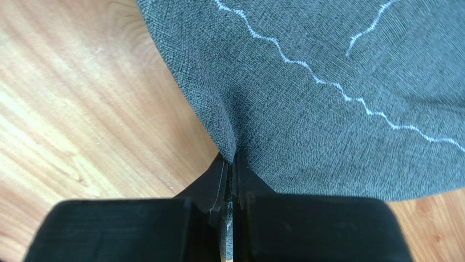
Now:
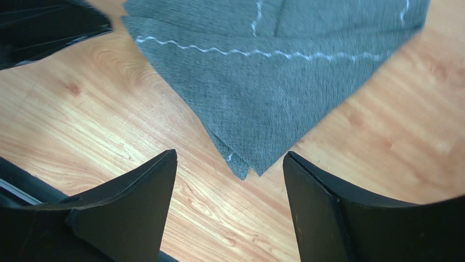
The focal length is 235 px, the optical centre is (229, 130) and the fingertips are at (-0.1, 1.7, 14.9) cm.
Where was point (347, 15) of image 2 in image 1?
out of view
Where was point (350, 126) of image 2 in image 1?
[414, 210]
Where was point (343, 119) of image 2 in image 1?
[411, 203]
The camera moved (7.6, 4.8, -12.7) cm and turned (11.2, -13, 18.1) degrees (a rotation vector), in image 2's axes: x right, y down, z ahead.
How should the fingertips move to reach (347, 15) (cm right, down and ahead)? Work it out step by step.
Match in image 1: out of view, so can't triangulate
Depth ≈ 25.8 cm
Right of the camera ≈ 13.2 cm
Down from the camera ≈ -12.7 cm
Offset = (right, down, depth) − fingertips = (13.2, -12.7, 25.8) − (-0.1, 1.7, 14.9) = (13.3, -14.4, 10.9) cm
Is that point where the fingertips would close? no
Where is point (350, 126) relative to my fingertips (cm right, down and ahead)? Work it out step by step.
Match in image 1: (414, 210)
Lens distortion: small
Corrected for the turn = (414, 210) rotated by (-11.2, 13, -18.1) degrees = (575, 199)
Shift in x = 575 − 350 = 225 px
Pixels from centre = 575 − 229 = 346 px
Depth = (focal length × move right − pixels from centre × move ahead) ÷ shift = (235 × 7.6 − 346 × (-12.7)) ÷ 225 = (1786 − (-4394.2)) ÷ 225 = 6180.2 ÷ 225 = 27.5 cm
Right of the camera ≈ 14.3 cm
Down from the camera ≈ -0.4 cm
Offset = (right, down, depth) − fingertips = (14.3, -0.4, 27.5) − (-0.1, 1.7, 14.9) = (14.4, -2.1, 12.6) cm
Is that point where the fingertips would close? no
